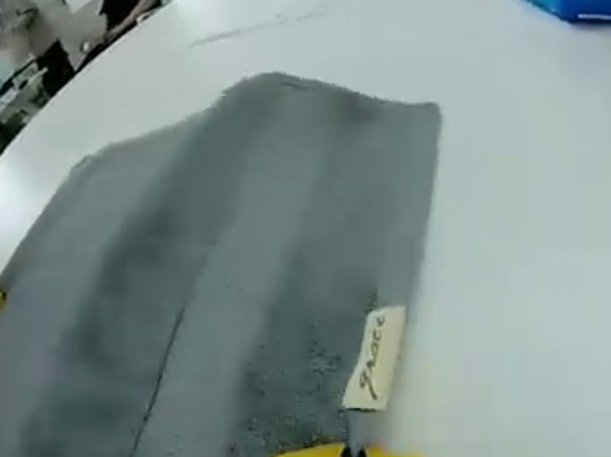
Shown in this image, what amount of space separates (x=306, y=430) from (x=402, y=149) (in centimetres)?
14.3

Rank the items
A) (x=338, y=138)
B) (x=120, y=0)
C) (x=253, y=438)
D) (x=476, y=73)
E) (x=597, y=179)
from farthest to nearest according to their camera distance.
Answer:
(x=120, y=0) → (x=476, y=73) → (x=338, y=138) → (x=597, y=179) → (x=253, y=438)

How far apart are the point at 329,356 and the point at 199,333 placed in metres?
0.055

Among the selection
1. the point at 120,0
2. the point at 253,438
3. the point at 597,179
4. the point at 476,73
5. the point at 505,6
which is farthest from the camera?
the point at 120,0

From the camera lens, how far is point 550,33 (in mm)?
249

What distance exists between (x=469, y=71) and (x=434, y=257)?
0.162 m

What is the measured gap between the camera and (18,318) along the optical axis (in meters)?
0.198

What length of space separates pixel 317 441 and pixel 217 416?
37mm

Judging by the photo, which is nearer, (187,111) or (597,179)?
(597,179)

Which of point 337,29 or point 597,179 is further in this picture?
point 337,29

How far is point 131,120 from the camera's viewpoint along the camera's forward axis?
37.4 centimetres

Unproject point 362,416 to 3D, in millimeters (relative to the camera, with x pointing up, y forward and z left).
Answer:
(-61, 113, -18)

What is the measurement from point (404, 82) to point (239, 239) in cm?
16.1

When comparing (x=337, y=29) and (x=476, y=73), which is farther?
(x=337, y=29)

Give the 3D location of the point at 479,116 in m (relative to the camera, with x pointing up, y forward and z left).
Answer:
(0.067, 0.197, -0.098)

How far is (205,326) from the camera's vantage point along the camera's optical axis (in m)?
0.148

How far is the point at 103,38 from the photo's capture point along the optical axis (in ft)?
5.808

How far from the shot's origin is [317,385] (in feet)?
0.397

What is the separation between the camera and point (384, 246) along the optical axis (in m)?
0.153

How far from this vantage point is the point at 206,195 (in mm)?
194

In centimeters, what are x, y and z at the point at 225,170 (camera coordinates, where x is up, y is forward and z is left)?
(3.2, 20.2, 4.4)

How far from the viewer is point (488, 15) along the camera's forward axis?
0.970 feet

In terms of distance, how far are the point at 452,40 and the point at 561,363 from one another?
10.53 inches
